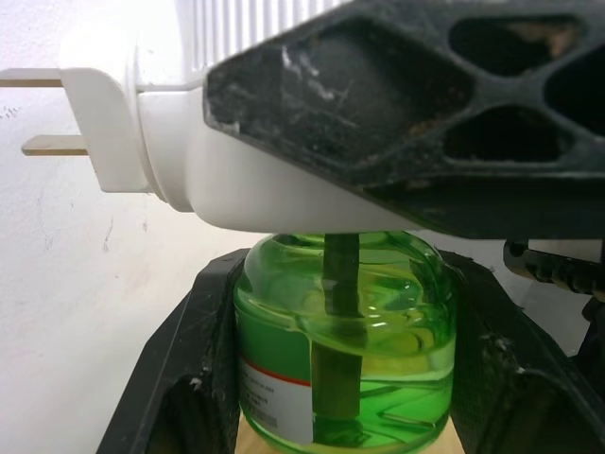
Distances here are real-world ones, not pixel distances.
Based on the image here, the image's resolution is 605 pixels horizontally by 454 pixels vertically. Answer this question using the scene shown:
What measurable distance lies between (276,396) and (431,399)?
0.03 meters

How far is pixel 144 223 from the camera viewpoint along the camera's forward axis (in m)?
0.30

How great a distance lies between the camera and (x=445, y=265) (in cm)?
7.5

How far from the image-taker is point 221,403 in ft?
0.20

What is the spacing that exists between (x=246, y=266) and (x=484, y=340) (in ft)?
0.15

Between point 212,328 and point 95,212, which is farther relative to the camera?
point 95,212

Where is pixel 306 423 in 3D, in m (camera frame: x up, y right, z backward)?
(-0.034, 0.002, -0.064)

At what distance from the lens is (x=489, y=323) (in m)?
0.06

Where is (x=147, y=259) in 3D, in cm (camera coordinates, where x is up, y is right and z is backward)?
(-3.1, -12.9, -32.0)

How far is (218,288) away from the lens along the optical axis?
71 millimetres

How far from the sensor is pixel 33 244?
0.23 metres

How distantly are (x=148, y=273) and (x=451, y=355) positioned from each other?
30.4 centimetres

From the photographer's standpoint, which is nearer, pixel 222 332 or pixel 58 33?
pixel 222 332

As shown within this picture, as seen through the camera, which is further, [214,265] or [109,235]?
[109,235]

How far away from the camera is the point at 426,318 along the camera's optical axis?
64 mm

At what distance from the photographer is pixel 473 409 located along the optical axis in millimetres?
65

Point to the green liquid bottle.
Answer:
(345, 322)

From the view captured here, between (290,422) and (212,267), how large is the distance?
0.03m
